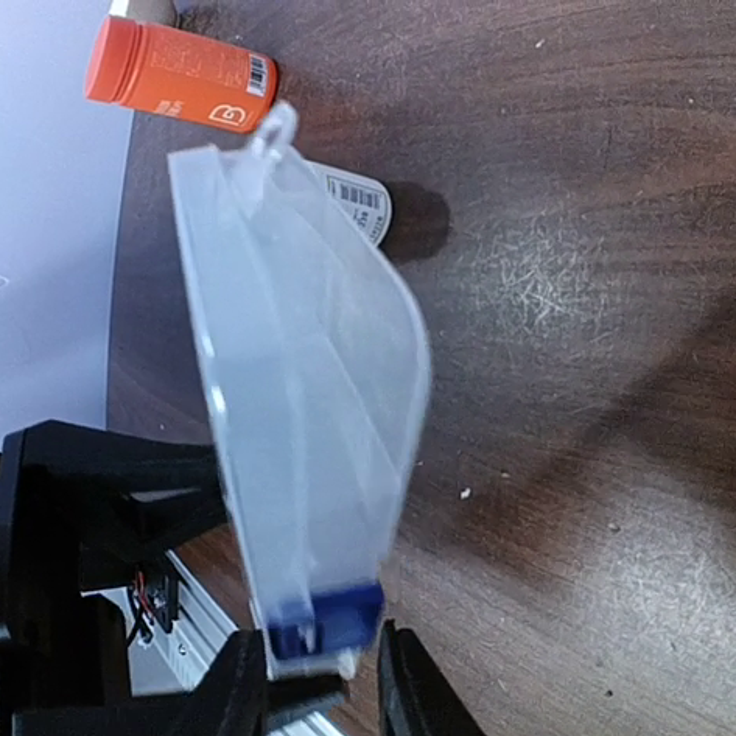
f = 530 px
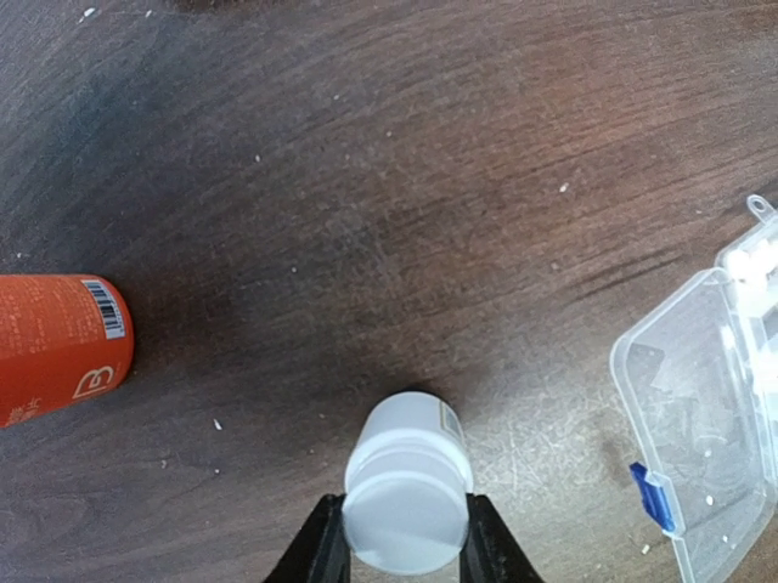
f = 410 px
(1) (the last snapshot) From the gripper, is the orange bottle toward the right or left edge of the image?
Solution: Left.
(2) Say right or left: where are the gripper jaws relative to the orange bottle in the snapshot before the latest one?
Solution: Right.
